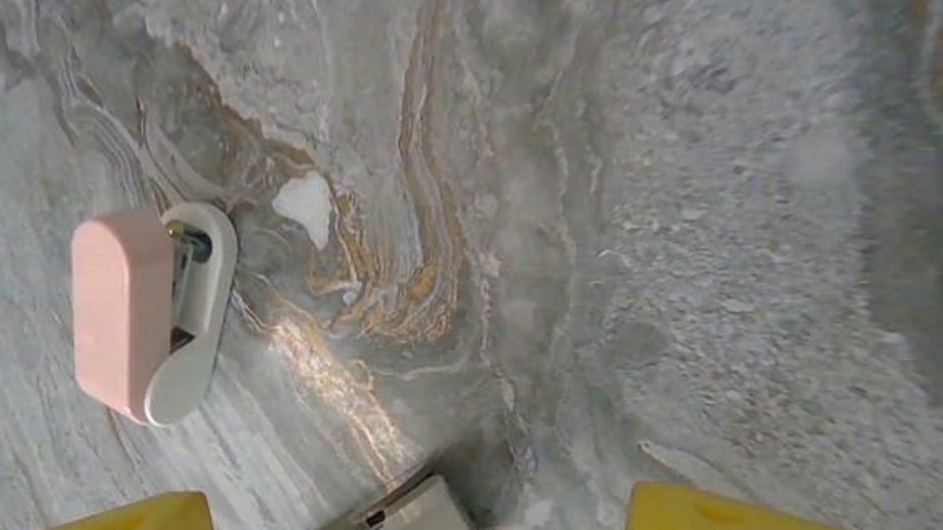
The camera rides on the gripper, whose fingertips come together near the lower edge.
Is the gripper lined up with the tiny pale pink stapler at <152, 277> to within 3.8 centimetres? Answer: Nope
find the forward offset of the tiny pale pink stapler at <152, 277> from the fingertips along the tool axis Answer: Something like 0.085 metres.
